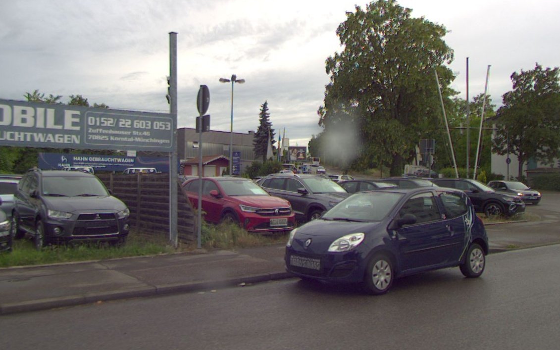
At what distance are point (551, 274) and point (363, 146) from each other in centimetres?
2906

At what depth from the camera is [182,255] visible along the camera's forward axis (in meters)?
9.11

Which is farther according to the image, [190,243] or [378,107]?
[378,107]

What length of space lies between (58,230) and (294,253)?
15.8 ft

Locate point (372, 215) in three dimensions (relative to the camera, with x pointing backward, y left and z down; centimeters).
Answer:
(-877, -160, 68)

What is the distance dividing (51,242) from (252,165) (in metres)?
70.4

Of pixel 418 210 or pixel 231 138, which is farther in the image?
pixel 231 138

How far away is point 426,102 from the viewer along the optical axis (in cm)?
3921

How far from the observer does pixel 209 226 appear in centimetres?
1070

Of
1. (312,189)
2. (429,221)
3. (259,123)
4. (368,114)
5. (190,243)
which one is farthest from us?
(259,123)

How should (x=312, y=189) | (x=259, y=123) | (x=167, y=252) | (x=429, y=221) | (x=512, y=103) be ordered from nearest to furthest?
(x=429, y=221) → (x=167, y=252) → (x=312, y=189) → (x=512, y=103) → (x=259, y=123)

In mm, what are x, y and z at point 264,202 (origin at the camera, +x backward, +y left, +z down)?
(-11601, 391, 635)

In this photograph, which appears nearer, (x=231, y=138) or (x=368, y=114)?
(x=368, y=114)

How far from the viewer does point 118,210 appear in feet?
32.6

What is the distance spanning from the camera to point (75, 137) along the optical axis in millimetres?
9043

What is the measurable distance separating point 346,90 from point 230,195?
2921cm

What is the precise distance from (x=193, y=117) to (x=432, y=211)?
496 centimetres

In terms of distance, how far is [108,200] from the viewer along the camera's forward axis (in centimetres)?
978

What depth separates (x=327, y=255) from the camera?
6964 mm

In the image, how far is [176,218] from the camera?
1086cm

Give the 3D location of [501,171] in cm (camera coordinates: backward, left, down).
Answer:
(-6131, -2616, -42)

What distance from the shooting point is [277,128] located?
7747 cm

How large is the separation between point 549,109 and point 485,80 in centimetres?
3364
